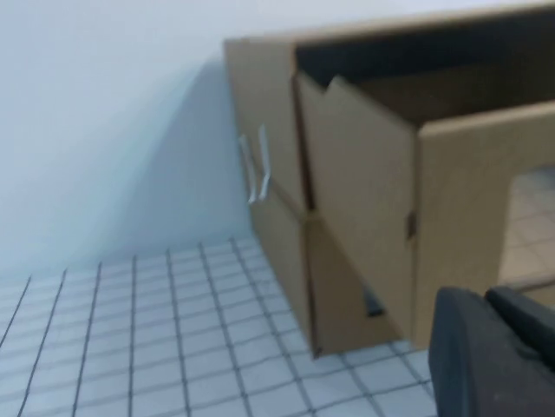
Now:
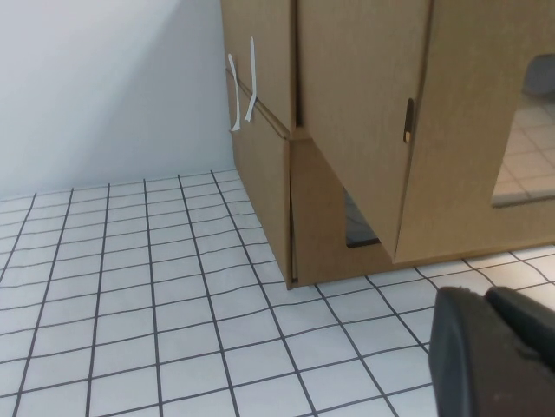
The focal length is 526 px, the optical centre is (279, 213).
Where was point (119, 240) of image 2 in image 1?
[147, 314]
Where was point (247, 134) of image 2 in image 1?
[263, 207]
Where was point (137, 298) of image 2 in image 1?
[168, 374]
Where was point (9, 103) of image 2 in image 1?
[40, 188]
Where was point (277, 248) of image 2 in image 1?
[299, 316]
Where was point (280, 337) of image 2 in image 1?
[309, 410]
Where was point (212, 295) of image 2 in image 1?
[239, 368]
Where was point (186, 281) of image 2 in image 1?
[214, 353]
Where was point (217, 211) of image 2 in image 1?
[239, 279]
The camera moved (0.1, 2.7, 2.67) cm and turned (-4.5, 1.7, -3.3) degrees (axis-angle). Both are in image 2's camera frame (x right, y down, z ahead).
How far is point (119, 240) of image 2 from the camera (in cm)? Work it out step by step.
In image 1: (147, 314)
Lens distortion: small
With the camera's turn undone = (147, 314) rotated by (4.5, -1.7, 3.3) degrees = (127, 264)
Parallax in y = 264 - 240 = 24 px
Pixels from centre = 264 - 213 = 51 px
Depth = (focal length · move down - pixels from centre · move ahead) / parallax = (526 · 2.7 - 51 · 2.67) / 24 = (1420.2 - 136.17) / 24 = 1284.03 / 24 = 53.5 cm
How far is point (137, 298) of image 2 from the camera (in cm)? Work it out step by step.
In image 1: (168, 374)
Lens distortion: small
With the camera's turn undone = (168, 374) rotated by (4.5, -1.7, 3.3) degrees = (146, 324)
Parallax in y = 324 - 298 = 26 px
Pixels from centre = 324 - 213 = 111 px
Depth = (focal length · move down - pixels from centre · move ahead) / parallax = (526 · 2.7 - 111 · 2.67) / 26 = (1420.2 - 296.37) / 26 = 1123.83 / 26 = 43.2 cm
